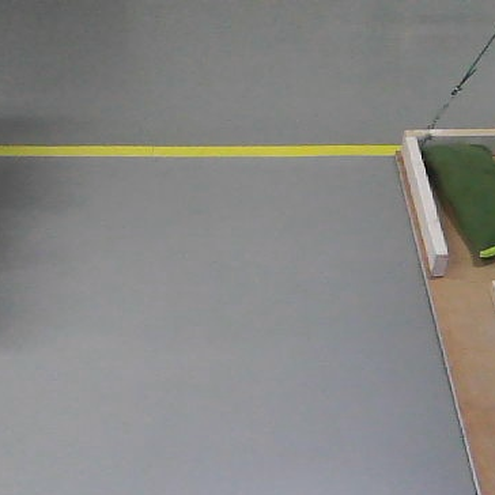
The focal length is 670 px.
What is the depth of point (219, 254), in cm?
183.5
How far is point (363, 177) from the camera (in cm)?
203.9
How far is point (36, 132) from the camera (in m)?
2.21
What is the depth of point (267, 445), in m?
1.45
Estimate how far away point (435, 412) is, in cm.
150.3
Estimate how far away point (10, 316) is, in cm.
172.1
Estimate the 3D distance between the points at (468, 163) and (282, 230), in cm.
57.4
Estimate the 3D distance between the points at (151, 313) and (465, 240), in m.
0.86
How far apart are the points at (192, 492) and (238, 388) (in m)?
0.27
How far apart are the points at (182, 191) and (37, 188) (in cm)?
44.8
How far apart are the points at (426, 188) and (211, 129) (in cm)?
74.6
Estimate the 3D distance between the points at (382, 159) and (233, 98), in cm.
56.9
